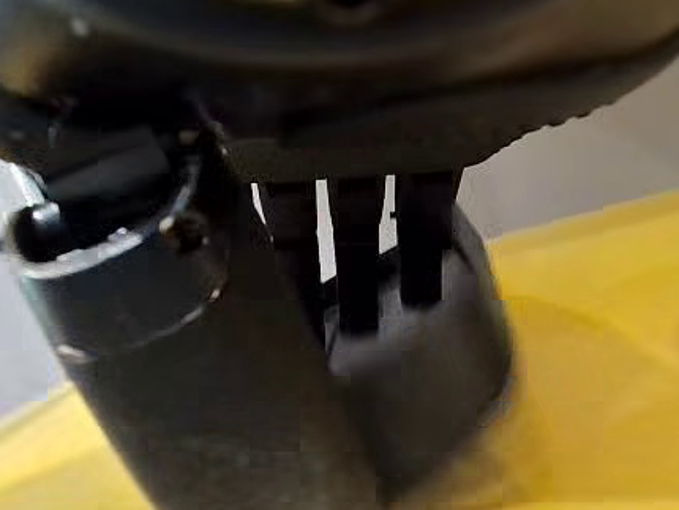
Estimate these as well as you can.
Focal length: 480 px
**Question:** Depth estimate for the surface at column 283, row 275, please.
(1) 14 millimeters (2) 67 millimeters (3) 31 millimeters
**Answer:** 2

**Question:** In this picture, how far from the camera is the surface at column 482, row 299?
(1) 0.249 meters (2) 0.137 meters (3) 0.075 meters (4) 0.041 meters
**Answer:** 2

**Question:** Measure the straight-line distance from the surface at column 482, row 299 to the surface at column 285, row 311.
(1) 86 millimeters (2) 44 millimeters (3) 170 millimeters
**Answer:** 1

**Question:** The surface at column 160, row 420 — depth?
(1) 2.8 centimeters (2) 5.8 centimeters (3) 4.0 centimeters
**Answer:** 2

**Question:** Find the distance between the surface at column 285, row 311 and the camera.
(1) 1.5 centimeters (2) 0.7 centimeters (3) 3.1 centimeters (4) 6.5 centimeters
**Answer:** 4

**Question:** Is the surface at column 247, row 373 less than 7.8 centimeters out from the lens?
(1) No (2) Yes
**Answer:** 2

